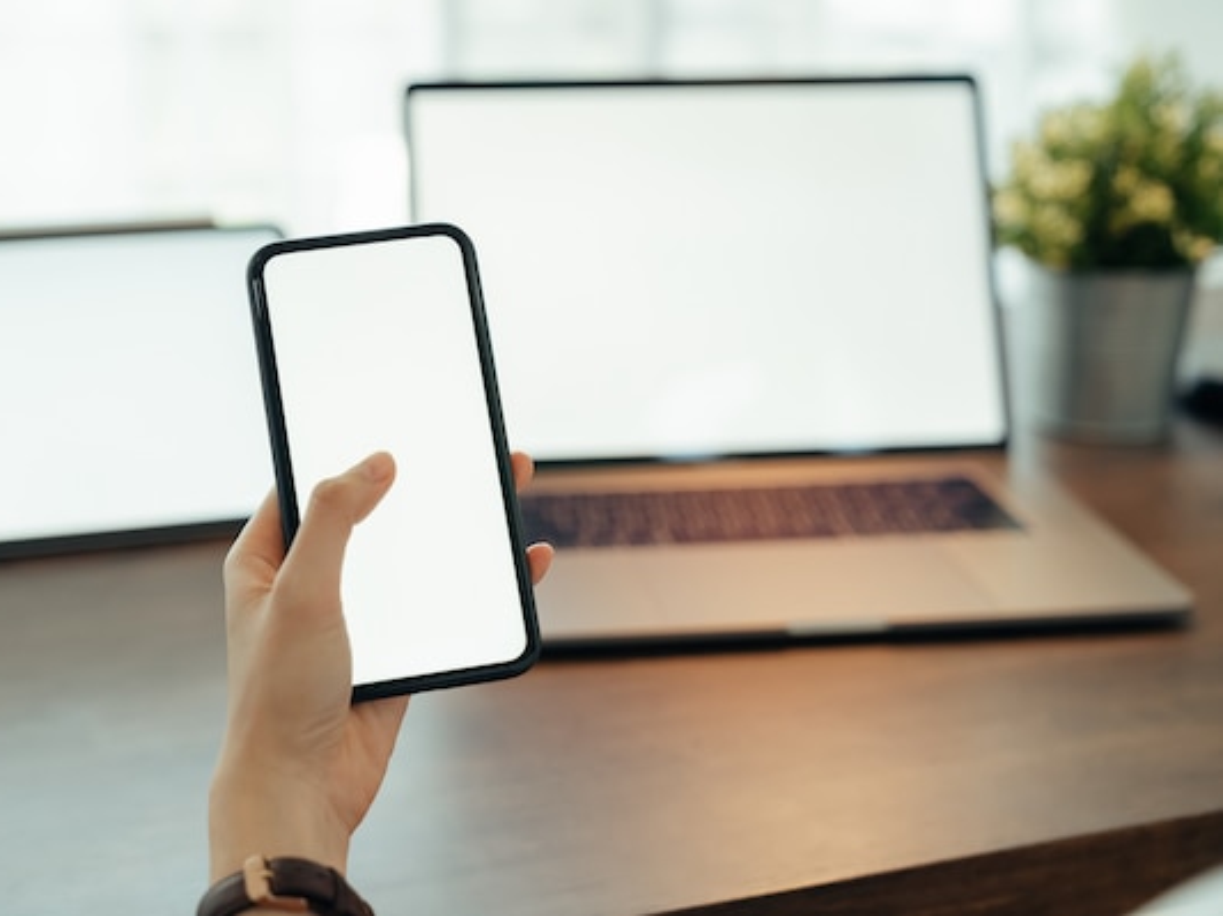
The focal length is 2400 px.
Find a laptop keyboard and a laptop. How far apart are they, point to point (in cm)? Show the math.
Laptop keyboard: at (765, 515), depth ~ 122.7 cm
Laptop: at (758, 359), depth ~ 128.6 cm
Gap across the image ~ 8.2 cm
Depth gap = 128.6 - 122.7 = 5.9 cm
Distance = sqrt(gap across the image**2 + depth gap**2) = sqrt(8.2**2 + 5.9**2) = 10.1 cm
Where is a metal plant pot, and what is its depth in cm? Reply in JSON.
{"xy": [1107, 352], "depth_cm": 134.1}
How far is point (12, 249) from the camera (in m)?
1.20
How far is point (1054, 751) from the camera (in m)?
1.02
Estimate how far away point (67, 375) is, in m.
1.19
